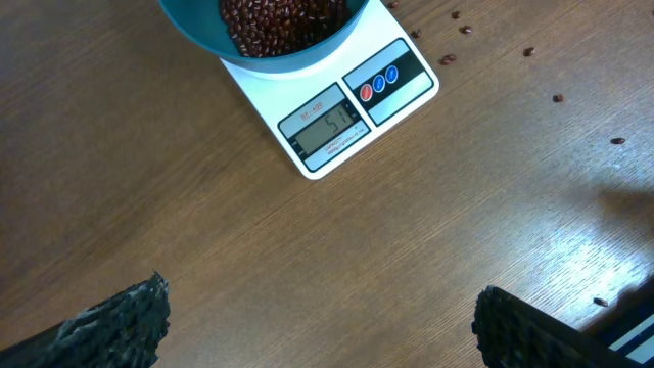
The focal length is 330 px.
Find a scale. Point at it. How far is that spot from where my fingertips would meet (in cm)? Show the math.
Where the fingertips would meet: at (324, 302), depth: about 9.5 cm
Scale: at (330, 105), depth: about 30.3 cm
Forward = object depth - fingertip depth = 30.3 - 9.5 = 20.8 cm
Right of the fingertips: about 0.4 cm
Down from the fingertips: about -10.6 cm
Distance = sqrt(forward^2 + right^2 + down^2) = sqrt(20.8^2 + 0.4^2 + (-10.6)^2) = 23.3 cm
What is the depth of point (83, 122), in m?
0.33
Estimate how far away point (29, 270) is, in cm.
32.0
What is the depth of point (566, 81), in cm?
31.8
